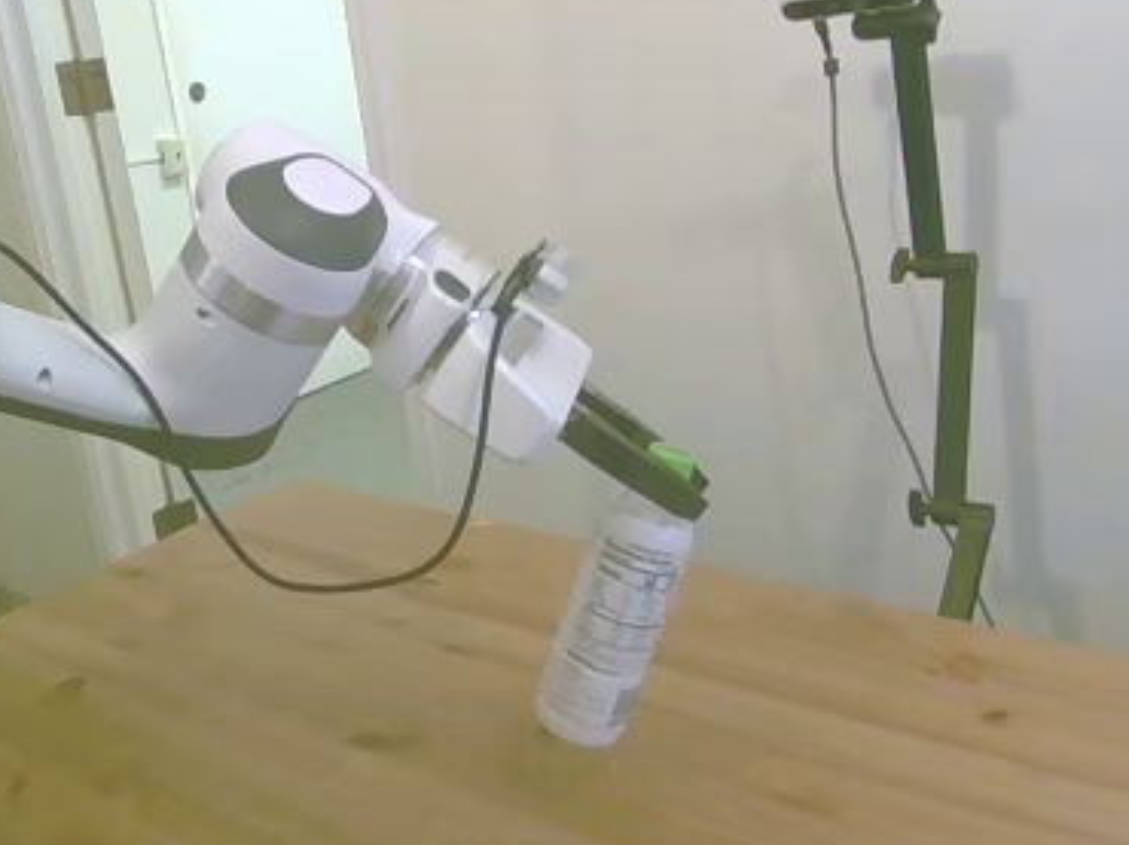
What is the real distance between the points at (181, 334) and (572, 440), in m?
0.230
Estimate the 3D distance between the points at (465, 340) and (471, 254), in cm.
9.1
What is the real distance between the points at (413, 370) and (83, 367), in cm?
17.1
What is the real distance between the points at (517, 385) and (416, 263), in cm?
10.8
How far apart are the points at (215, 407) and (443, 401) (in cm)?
12.2
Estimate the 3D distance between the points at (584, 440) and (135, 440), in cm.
25.2
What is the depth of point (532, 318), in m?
0.799
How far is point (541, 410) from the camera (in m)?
0.632
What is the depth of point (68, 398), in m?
0.605
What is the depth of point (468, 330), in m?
0.644
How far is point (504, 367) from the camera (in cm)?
63.6
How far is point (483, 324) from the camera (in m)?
0.669
